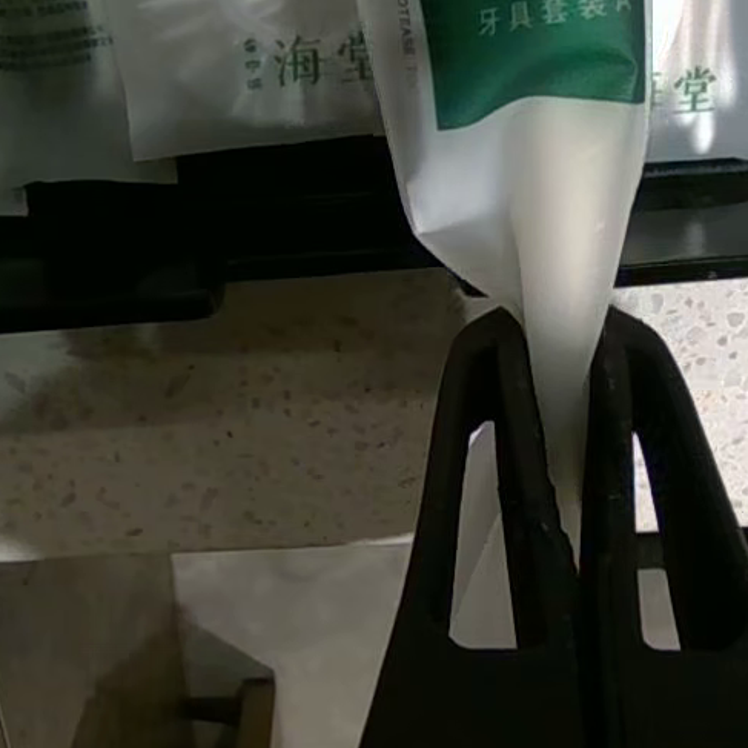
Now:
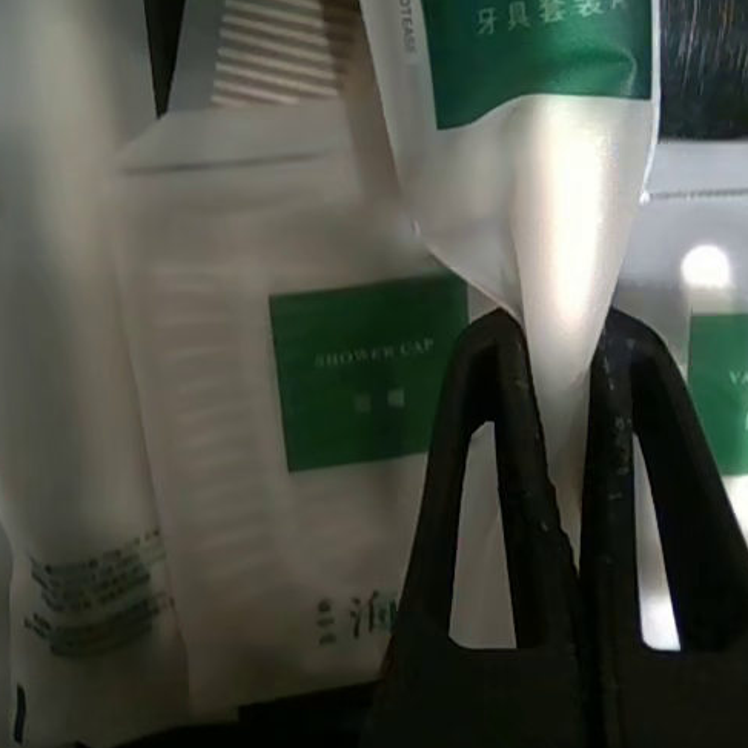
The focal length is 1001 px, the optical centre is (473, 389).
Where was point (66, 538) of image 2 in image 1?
out of view
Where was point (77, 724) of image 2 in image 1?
[26, 156]
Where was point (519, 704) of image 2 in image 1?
on the gripper
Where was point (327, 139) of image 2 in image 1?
out of view
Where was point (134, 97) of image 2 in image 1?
out of view
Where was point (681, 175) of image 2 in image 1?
out of view
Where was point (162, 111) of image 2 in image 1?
out of view
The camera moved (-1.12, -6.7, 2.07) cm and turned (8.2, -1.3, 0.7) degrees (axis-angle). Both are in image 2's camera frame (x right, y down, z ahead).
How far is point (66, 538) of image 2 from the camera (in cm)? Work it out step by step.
In image 1: out of view, so can't triangulate
Estimated depth ≈ 14.6 cm
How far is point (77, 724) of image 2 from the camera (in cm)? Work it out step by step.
In image 1: (26, 156)
Lens distortion: small
With the camera's turn undone = (26, 156) rotated by (-8.2, 1.3, -0.7) degrees = (61, 310)
Shift in y = 310 - 724 = -414 px
Pixels from centre = 310 - 389 = -79 px
Depth = (focal length * move down - pixels from centre * move ahead) / shift = (1001 * (-6.7) - (-79) * 2.07) / (-414) = (-6706.7 - (-163.53)) / (-414) = -6543.17 / (-414) = 15.8 cm
